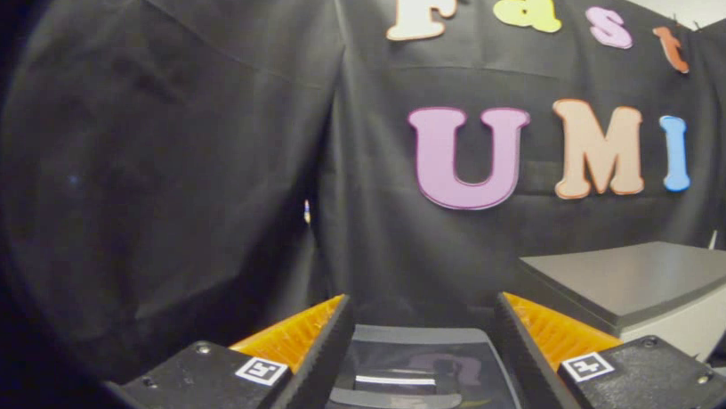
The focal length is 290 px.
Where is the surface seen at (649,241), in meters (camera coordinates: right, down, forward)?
(0.859, 0.163, 0.564)

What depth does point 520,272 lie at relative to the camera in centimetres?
45.4

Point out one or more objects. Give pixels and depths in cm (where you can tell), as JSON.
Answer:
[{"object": "small grey top-loading washing machine", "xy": [418, 400]}, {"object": "grey-topped white cabinet", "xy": [643, 289], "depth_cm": 21.4}]

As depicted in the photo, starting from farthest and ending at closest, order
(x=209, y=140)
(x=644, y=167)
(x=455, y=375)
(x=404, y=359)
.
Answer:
(x=644, y=167), (x=404, y=359), (x=455, y=375), (x=209, y=140)

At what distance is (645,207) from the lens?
0.562 meters

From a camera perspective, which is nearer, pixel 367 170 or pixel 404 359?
pixel 404 359

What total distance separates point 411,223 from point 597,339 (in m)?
0.702

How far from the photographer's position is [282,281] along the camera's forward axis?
1.999 ft

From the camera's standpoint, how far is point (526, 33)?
617mm

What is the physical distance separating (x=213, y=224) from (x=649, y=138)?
1109 millimetres

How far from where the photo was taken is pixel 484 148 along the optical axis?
0.691 m

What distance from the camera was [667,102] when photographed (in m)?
0.497

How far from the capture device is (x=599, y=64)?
56.4 centimetres

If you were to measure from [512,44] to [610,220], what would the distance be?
660 millimetres

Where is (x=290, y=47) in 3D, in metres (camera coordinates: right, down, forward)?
(-0.179, -0.373, 0.531)

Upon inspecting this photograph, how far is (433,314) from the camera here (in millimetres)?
771

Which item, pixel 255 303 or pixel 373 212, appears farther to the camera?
pixel 373 212

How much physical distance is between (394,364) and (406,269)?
13.33 inches
